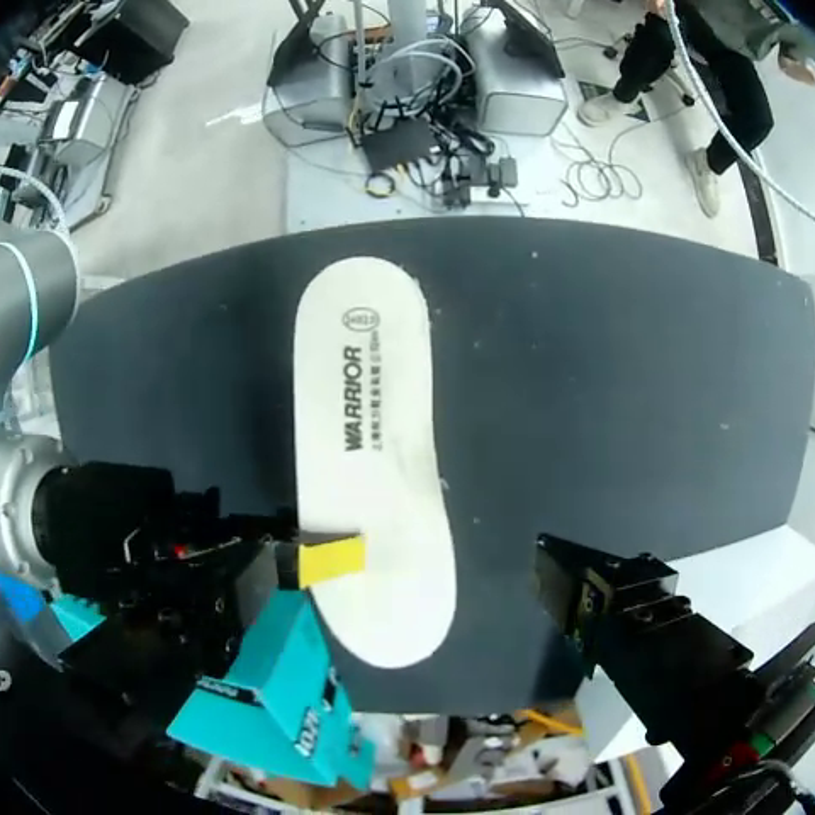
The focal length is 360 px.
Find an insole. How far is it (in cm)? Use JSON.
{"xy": [364, 369], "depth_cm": 17.0}
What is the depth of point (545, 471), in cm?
32.6
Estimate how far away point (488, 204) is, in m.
0.84
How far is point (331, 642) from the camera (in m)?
0.40
